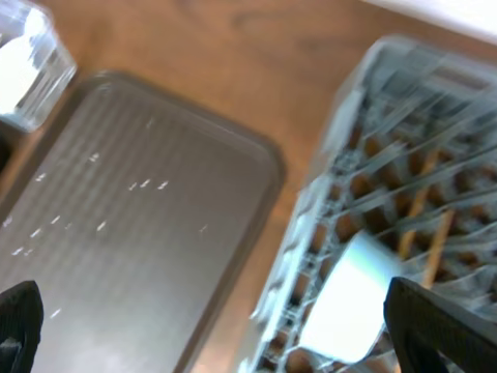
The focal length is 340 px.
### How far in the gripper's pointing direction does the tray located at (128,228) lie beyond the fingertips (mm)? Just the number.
279

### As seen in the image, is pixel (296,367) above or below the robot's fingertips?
below

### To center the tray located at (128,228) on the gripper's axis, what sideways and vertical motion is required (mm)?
left: 106; down: 148

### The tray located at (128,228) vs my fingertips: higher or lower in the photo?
higher

